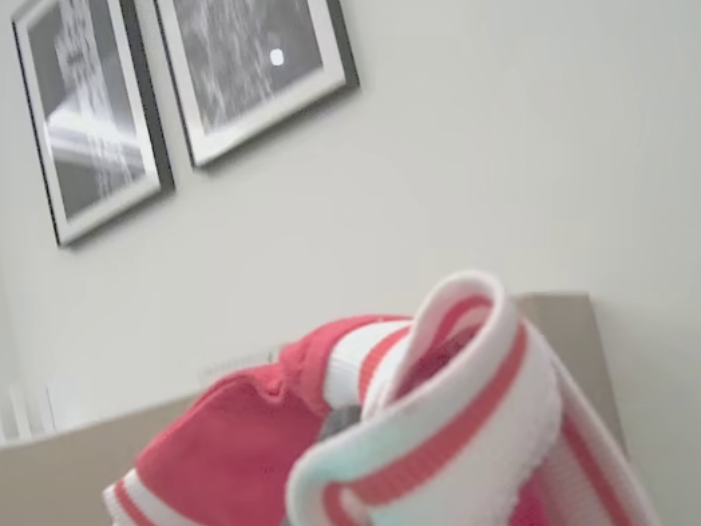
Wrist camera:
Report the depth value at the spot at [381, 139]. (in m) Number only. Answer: 1.199
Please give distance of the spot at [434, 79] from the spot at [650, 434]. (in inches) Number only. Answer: 26.3
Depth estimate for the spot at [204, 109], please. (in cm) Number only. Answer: 140.5
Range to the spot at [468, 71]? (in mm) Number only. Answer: 1117
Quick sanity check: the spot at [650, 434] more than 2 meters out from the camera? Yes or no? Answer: no
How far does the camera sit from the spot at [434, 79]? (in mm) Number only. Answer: 1152
